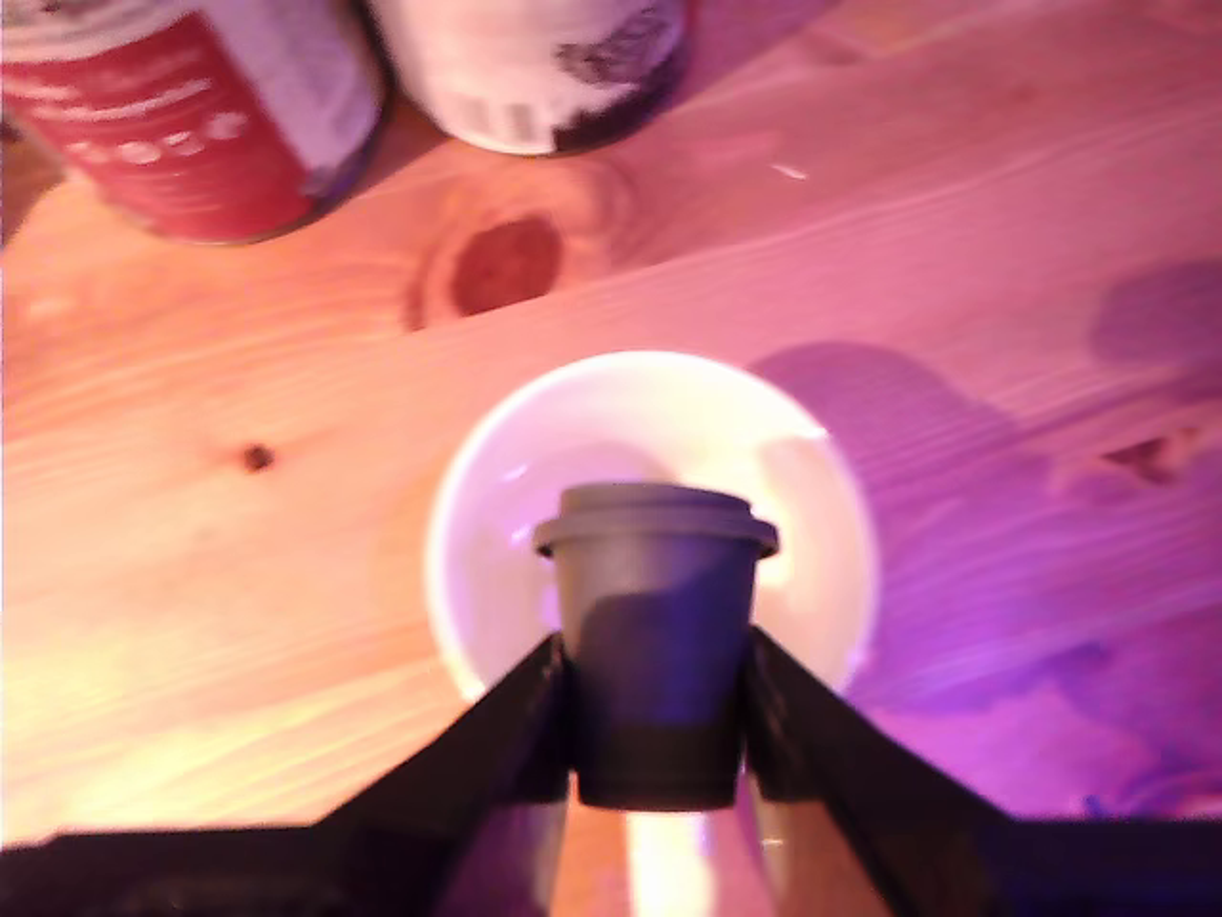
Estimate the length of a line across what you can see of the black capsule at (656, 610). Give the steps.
Actual span ≈ 4.1 cm
Edge pixels: (656, 484), (656, 810)
Apparent span = 810 − 484 = 326 px
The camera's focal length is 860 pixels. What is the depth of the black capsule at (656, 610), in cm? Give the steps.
Depth = focal length × actual span ÷ apparent span = 860 × 4.1 ÷ 326 = 10.8 cm
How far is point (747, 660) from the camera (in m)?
0.12
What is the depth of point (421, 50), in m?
0.23
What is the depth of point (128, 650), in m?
0.24
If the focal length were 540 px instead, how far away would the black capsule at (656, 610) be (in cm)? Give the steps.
Depth = focal length × actual span ÷ apparent span = 540 × 4.1 ÷ 326 = 6.8 cm
